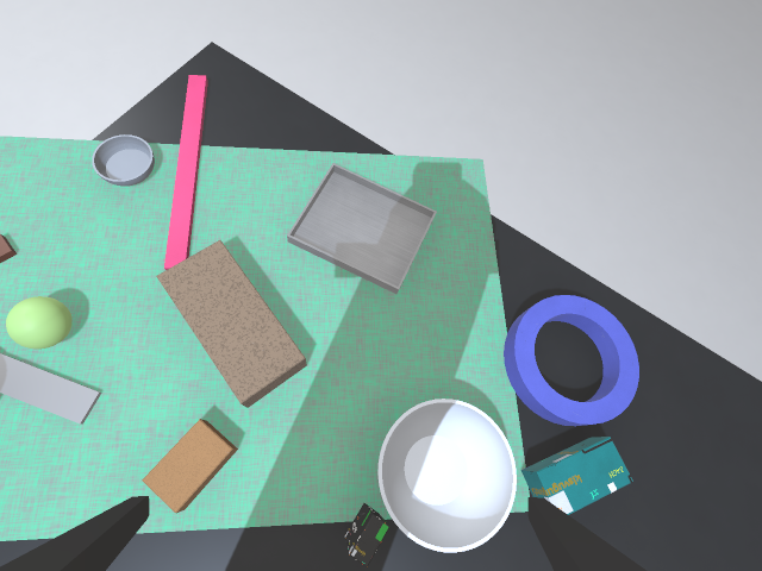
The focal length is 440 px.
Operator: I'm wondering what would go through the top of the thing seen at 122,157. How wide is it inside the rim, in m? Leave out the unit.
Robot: 0.047
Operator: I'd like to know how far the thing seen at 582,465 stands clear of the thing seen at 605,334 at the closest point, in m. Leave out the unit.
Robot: 0.011
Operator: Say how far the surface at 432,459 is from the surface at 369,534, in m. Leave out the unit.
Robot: 0.095
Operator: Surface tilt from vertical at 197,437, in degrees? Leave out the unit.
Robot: 90
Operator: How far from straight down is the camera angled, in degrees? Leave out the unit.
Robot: 22
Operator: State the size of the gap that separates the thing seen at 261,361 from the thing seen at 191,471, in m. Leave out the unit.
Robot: 0.026
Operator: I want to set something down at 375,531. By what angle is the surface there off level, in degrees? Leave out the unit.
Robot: 0
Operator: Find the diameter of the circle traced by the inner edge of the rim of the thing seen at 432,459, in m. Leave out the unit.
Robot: 0.095
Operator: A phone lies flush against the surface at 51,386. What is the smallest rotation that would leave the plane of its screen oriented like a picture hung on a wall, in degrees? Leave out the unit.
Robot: 90
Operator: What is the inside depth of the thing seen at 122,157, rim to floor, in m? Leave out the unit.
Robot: 0.013
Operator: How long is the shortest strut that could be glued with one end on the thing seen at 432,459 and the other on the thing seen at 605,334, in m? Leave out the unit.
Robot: 0.046
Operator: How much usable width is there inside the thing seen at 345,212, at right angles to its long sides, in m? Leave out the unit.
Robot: 0.086
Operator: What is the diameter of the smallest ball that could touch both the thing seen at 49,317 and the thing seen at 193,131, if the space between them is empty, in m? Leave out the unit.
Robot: 0.075
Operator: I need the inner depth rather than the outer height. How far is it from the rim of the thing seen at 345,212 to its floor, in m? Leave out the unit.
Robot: 0.011
